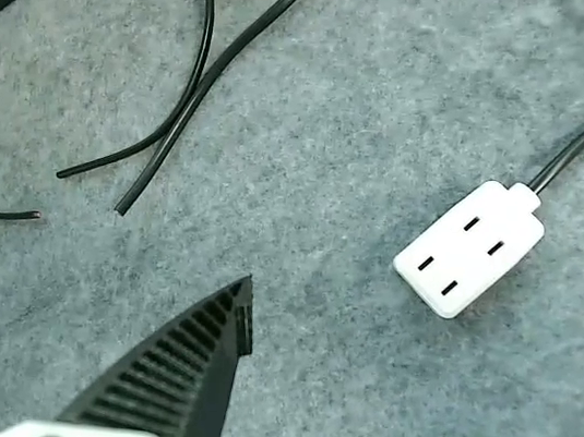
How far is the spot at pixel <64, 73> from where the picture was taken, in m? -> 0.244
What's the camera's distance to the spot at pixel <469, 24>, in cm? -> 20.3
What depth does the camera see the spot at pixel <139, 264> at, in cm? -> 22.7
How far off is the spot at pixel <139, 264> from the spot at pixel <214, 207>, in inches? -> 1.8
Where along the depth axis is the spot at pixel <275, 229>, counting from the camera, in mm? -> 214
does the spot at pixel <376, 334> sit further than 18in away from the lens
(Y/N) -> N.
